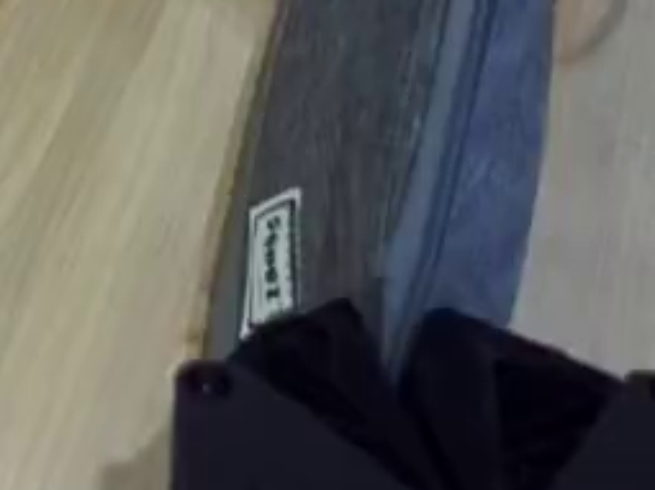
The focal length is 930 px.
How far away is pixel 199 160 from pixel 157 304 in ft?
0.17

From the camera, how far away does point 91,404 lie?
0.25 metres

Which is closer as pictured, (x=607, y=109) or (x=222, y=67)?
(x=222, y=67)

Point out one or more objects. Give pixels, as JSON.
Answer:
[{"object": "bag", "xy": [394, 121]}]

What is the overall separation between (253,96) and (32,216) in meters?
0.08

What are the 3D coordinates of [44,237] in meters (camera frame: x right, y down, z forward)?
(-0.084, -0.002, 0.270)

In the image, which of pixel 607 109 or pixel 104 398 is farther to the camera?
pixel 607 109

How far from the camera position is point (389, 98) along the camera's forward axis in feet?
0.71

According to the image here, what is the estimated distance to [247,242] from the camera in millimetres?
237

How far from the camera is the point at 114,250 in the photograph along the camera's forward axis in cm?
27.4

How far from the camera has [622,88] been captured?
0.35 m

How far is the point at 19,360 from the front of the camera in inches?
9.97

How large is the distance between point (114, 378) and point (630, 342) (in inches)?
6.24

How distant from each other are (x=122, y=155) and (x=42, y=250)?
0.04 meters

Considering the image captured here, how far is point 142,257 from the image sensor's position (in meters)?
0.28

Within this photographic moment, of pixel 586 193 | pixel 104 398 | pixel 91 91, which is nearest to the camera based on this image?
pixel 104 398

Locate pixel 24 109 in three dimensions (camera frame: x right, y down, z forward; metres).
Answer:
(-0.095, -0.043, 0.285)

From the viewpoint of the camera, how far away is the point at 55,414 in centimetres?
25.0
